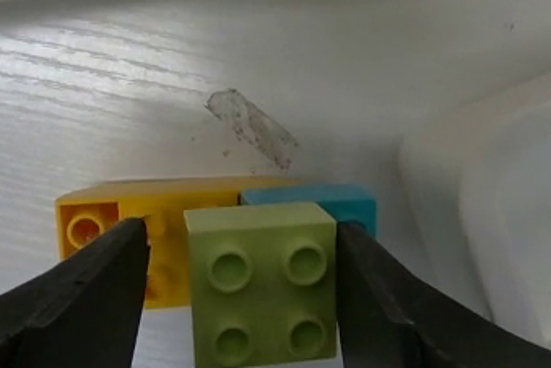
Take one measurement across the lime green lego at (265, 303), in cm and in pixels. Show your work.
Physical span ≈ 3.3 cm
Opposite edges: (259, 206), (270, 365)
Span in the image = √((270 − 259)² + (365 − 206)²) = 159 px
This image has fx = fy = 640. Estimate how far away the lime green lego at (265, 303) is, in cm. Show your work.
Depth = focal length × physical span / span in the image = 640 × 3.3 / 159 = 13.3 cm
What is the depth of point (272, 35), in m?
0.180
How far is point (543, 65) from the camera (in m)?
0.184
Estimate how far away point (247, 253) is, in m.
0.127
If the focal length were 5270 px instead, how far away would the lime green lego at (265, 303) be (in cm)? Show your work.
Depth = focal length × physical span / span in the image = 5270 × 3.3 / 159 = 109.4 cm
